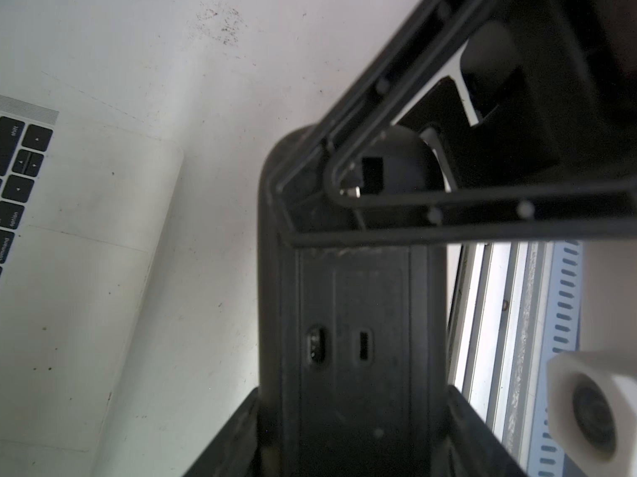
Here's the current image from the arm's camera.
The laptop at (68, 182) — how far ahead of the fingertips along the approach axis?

The approach-axis offset between the TCP and the laptop at (68, 182) is 144 mm.

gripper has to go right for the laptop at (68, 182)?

No.

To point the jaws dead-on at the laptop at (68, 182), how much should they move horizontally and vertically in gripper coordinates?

In the tool frame, pointing the fingers straight at the laptop at (68, 182) calls for a shift of 218 mm to the left and 28 mm up.

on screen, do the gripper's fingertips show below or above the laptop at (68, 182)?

The gripper's fingertips appear below the laptop at (68, 182) in the image.

